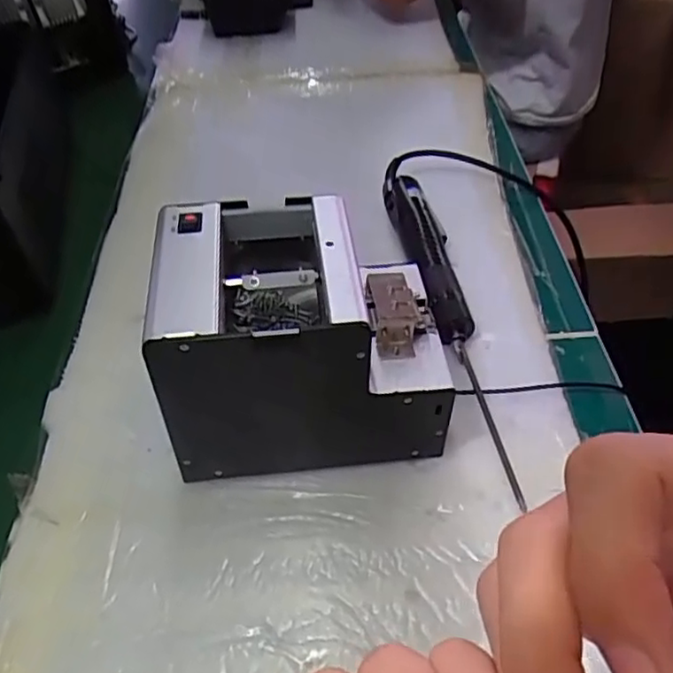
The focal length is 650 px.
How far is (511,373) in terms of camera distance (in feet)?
1.638

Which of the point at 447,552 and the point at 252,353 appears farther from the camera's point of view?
the point at 447,552

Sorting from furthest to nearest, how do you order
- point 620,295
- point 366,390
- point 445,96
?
point 620,295 → point 445,96 → point 366,390

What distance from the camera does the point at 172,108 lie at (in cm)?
83.4

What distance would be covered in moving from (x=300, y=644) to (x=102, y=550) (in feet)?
0.469

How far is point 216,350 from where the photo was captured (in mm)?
351

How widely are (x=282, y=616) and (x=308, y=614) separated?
1.6 cm

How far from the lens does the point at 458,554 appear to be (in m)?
0.406

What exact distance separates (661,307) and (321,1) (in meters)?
0.805

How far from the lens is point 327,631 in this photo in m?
0.376

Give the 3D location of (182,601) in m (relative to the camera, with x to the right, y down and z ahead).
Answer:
(-0.093, 0.161, 0.392)

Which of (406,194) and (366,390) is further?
(406,194)

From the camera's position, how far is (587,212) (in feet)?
3.963

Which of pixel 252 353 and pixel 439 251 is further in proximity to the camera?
pixel 439 251

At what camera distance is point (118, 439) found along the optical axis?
0.475 meters

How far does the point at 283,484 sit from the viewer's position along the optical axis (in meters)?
0.442

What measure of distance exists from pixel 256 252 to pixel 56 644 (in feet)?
0.891

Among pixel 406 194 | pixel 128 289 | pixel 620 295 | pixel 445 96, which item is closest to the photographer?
pixel 128 289

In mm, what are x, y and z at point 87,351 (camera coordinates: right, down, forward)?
(-202, 12, 522)

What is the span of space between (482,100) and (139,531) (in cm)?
67.9

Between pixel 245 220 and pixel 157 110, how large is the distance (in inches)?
18.31

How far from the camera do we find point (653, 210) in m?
1.233

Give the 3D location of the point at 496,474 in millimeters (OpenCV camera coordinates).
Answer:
(109, 94, 441)
